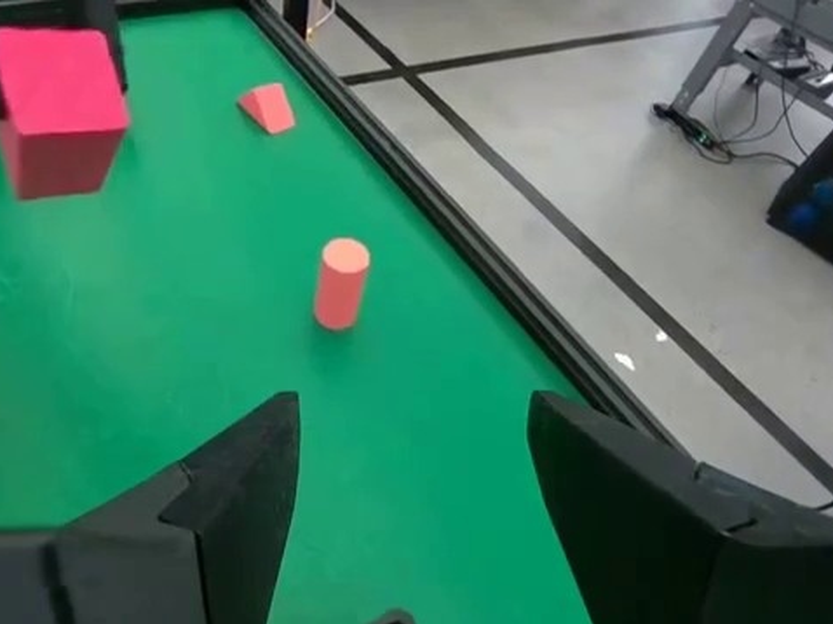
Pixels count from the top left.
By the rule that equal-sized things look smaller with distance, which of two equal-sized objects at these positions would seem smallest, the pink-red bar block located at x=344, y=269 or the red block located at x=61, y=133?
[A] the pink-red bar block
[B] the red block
A
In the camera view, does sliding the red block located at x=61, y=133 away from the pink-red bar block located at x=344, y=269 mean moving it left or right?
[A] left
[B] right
A
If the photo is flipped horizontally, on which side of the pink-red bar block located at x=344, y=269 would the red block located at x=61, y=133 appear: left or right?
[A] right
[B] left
A
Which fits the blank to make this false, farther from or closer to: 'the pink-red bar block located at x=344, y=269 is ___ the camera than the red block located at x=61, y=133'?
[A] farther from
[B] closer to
B
